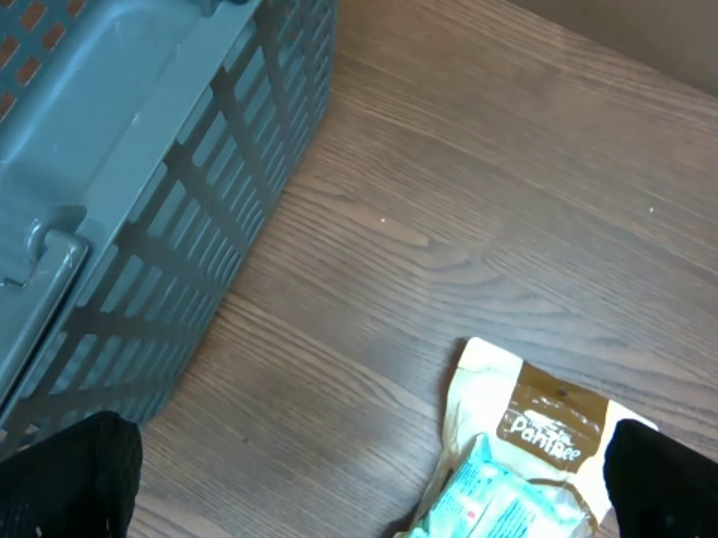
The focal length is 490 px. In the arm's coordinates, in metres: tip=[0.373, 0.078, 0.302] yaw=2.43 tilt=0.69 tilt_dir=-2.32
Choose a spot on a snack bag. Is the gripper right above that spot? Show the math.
Snack bag: at (517, 484)
Where the gripper would land: (352, 397)
Offset right in the image ≈ 0.112 m
Offset up in the image ≈ -0.054 m
Image right, in the arm's axes = (cos(yaw), sin(yaw)) = (cos(2.43), sin(2.43)) = (-0.757, 0.653)
Image up, in the arm's axes = (-sin(yaw), cos(yaw)) = (-0.653, -0.757)
Move = offset right × image right + offset up × image up = 0.112 × (-0.757, 0.653) + (-0.054) × (-0.653, -0.757) = (-0.050, 0.114) m
Target = tip + move = (0.373, 0.078) + (-0.050, 0.114) = (0.323, 0.192) m
Distance to move = √((-0.050)² + 0.114²) = 0.124 m
Lined up (within 0.02 m)? 0.124 ≥ 0.02, so no
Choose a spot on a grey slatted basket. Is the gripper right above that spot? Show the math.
Grey slatted basket: at (104, 119)
Where the gripper would land: (352, 397)
Offset right in the image ≈ -0.220 m
Offset up in the image ≈ 0.232 m
Image right, in the arm's axes = (cos(yaw), sin(yaw)) = (cos(2.43), sin(2.43)) = (-0.757, 0.653)
Image up, in the arm's axes = (-sin(yaw), cos(yaw)) = (-0.653, -0.757)
Move = offset right × image right + offset up × image up = -0.220 × (-0.757, 0.653) + 0.232 × (-0.653, -0.757) = (0.015, -0.319) m
Target = tip + move = (0.373, 0.078) + (0.015, -0.319) = (0.388, -0.241) m
Distance to move = √(0.015² + (-0.319)²) = 0.319 m
Lined up (within 0.02 m)? 0.319 ≥ 0.02, so no
